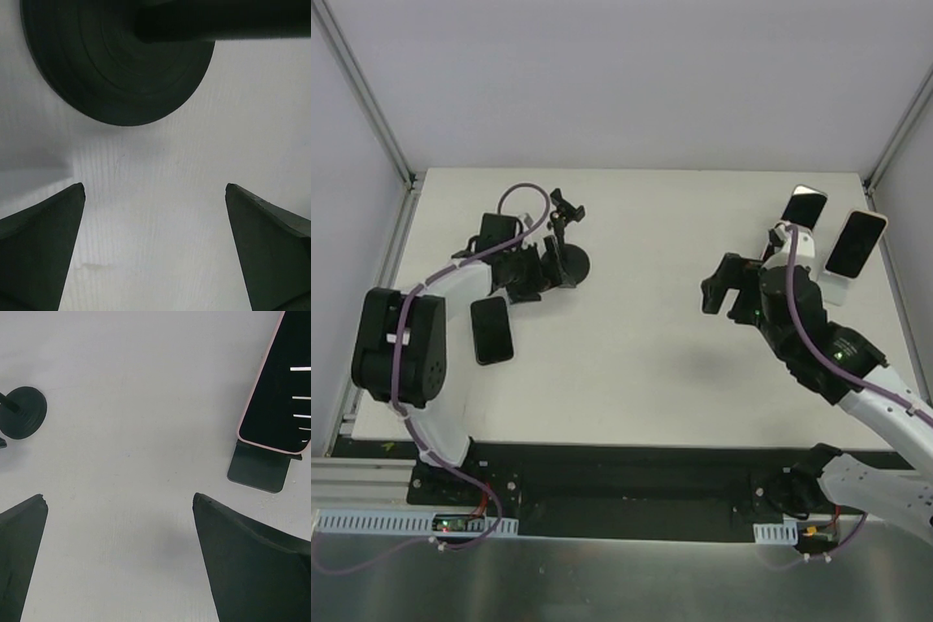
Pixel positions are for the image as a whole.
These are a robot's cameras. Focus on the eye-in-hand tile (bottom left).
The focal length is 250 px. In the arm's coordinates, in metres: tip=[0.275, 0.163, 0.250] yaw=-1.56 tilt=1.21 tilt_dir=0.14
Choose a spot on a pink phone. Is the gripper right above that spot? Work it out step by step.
Pink phone: pixel (296, 388)
Where the gripper would land: (174, 528)
Offset right in the picture ≈ 0.142 m
Offset up in the picture ≈ 0.120 m
Picture right, in the arm's axes = (cos(yaw), sin(yaw)) = (cos(-1.56), sin(-1.56)) = (0.011, -1.000)
Picture up, in the arm's axes = (-sin(yaw), cos(yaw)) = (1.000, 0.011)
Move = offset right × picture right + offset up × picture up = 0.142 × (0.011, -1.000) + 0.120 × (1.000, 0.011) = (0.122, -0.141) m
Goal = tip + move = (0.275, 0.163) + (0.122, -0.141) = (0.397, 0.022) m
Distance to move = √(0.122² + (-0.141)²) = 0.186 m
Lined up (within 0.02 m)? 0.186 ≥ 0.02, so no
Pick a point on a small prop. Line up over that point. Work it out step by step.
Small prop: pixel (257, 467)
Where the gripper would land: (174, 528)
Offset right in the picture ≈ 0.119 m
Offset up in the picture ≈ 0.079 m
Picture right, in the arm's axes = (cos(yaw), sin(yaw)) = (cos(-1.56), sin(-1.56)) = (0.011, -1.000)
Picture up, in the arm's axes = (-sin(yaw), cos(yaw)) = (1.000, 0.011)
Move = offset right × picture right + offset up × picture up = 0.119 × (0.011, -1.000) + 0.079 × (1.000, 0.011) = (0.080, -0.118) m
Goal = tip + move = (0.275, 0.163) + (0.080, -0.118) = (0.355, 0.045) m
Distance to move = √(0.080² + (-0.118)²) = 0.143 m
Lined up before moving (within 0.02 m)? 0.143 ≥ 0.02, so no
